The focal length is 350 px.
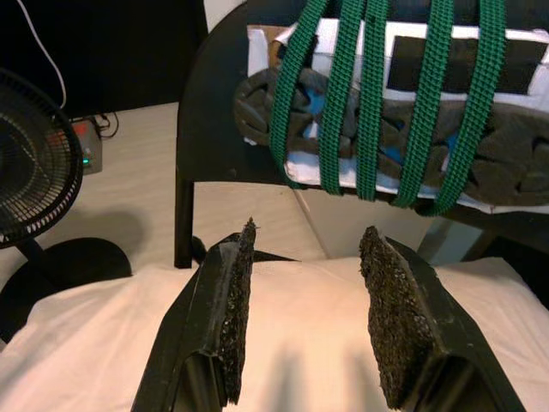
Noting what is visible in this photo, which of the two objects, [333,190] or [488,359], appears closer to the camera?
[488,359]

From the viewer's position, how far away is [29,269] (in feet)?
3.117

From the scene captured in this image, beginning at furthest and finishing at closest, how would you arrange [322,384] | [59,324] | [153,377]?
1. [59,324]
2. [322,384]
3. [153,377]

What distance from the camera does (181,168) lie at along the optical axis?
36.9cm

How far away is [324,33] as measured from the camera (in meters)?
0.265

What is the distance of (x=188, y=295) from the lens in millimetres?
78

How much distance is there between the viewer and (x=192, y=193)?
393 millimetres

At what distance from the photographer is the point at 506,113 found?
0.228 metres

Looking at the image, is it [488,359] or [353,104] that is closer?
[488,359]

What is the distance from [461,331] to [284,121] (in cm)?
22.8

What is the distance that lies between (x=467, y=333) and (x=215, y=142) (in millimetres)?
306

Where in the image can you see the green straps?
[371, 96]

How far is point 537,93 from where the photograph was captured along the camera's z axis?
0.227 meters

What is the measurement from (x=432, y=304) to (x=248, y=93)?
25.0cm

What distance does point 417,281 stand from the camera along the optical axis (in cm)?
7.9

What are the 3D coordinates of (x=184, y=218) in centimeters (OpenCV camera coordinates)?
(-10.7, 2.0, 40.1)

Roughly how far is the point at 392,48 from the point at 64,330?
0.378m

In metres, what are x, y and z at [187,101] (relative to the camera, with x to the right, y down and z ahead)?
(-0.088, -0.100, 0.343)
